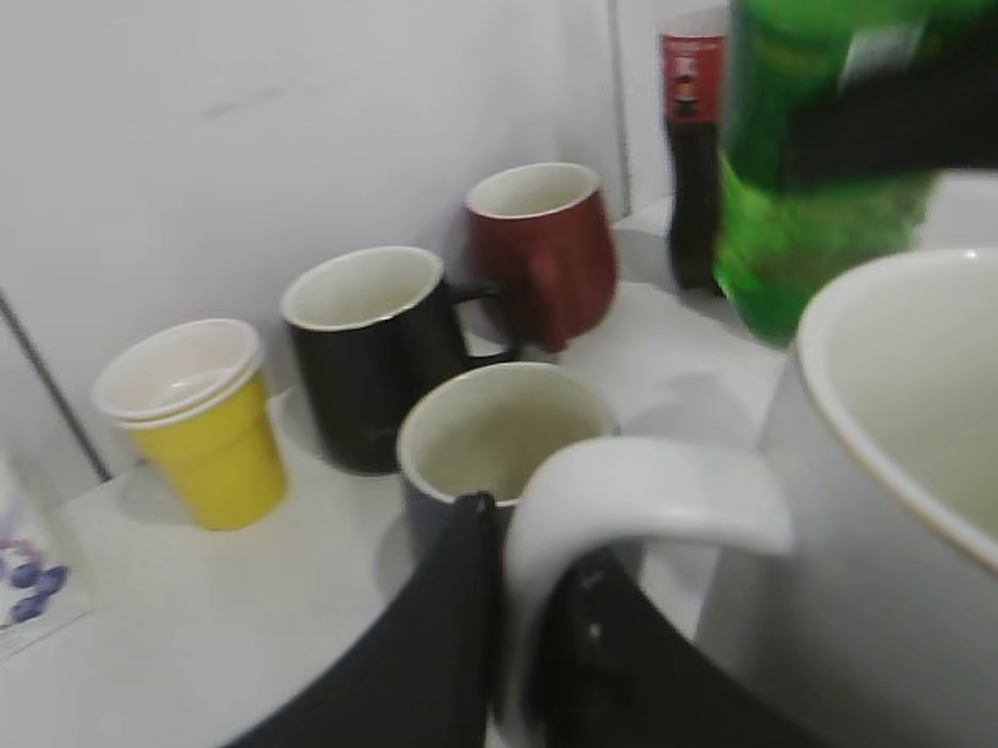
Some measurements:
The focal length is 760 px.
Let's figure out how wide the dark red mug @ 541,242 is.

0.081 meters

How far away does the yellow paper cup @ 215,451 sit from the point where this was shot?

0.348 meters

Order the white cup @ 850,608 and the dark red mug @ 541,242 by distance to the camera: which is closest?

the white cup

